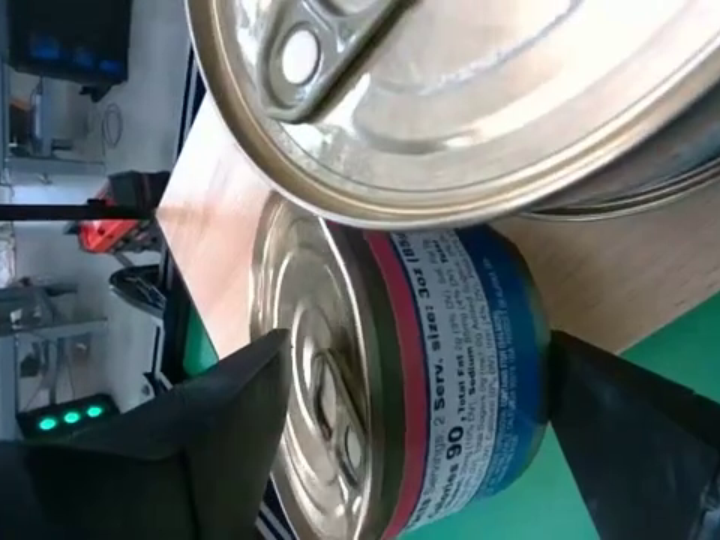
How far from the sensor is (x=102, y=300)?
3139 mm

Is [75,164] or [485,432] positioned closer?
[485,432]

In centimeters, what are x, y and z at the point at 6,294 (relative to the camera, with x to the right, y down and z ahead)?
(-236.3, 16.6, 325.1)

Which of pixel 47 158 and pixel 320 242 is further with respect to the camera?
pixel 47 158

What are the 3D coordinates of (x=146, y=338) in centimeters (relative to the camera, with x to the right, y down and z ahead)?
(-119.7, 38.3, 272.7)

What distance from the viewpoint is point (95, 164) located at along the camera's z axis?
2.92m

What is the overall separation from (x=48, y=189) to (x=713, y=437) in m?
3.99

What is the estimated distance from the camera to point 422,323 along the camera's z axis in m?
0.09

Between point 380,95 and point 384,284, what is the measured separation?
41mm

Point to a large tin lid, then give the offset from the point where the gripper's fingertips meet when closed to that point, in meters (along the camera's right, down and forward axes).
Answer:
(485,90), offset (0.000, -0.037, -0.064)

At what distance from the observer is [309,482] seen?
112 millimetres

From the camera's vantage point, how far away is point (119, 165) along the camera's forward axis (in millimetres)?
2744

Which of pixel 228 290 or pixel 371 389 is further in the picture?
pixel 228 290

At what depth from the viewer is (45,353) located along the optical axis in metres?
3.22

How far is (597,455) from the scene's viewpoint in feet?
0.26

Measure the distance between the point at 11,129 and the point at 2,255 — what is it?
4.381ft

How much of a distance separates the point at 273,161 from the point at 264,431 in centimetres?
5.0

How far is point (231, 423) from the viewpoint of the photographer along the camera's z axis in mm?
74
